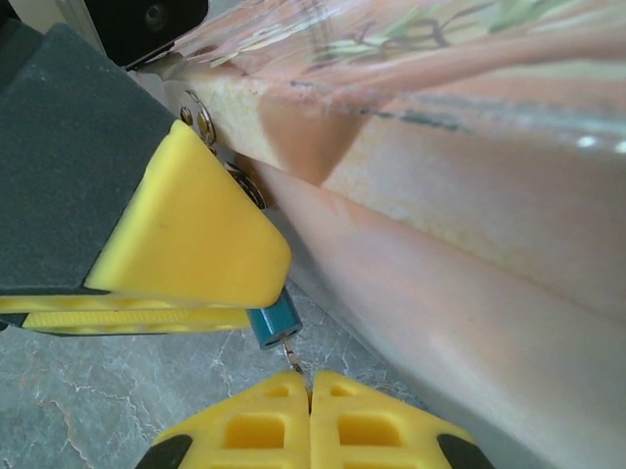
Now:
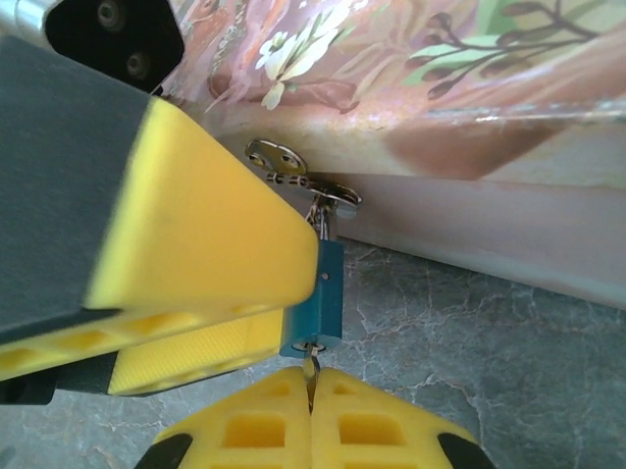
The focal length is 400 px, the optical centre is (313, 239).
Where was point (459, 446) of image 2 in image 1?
on the gripper
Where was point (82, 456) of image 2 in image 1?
[37, 405]
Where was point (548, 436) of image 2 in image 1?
out of view
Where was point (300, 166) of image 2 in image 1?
moved
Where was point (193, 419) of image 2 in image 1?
on the gripper
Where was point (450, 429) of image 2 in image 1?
on the gripper
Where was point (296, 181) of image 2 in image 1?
moved
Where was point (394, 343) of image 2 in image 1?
hidden
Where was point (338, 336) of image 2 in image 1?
moved
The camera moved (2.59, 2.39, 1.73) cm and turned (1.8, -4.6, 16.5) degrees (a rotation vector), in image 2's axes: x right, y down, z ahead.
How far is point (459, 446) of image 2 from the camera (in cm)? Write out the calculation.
Match in image 1: it moves with the camera, so can't triangulate
Depth ~ 6.1 cm
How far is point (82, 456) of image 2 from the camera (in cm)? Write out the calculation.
Match in image 1: (37, 405)
Lens distortion: small
Without the rotation = (37, 405) rotated by (-1.8, 4.6, -16.5) degrees = (135, 477)
Disparity in x = 135 - 82 = 53 px
Pixels from centre = 135 - 313 = -178 px
Depth = (focal length * move right - pixels from centre * move ahead) / disparity = (400 * 2.59 - (-178) * 1.73) / 53 = (1036 - (-307.94)) / 53 = 1343.94 / 53 = 25.4 cm
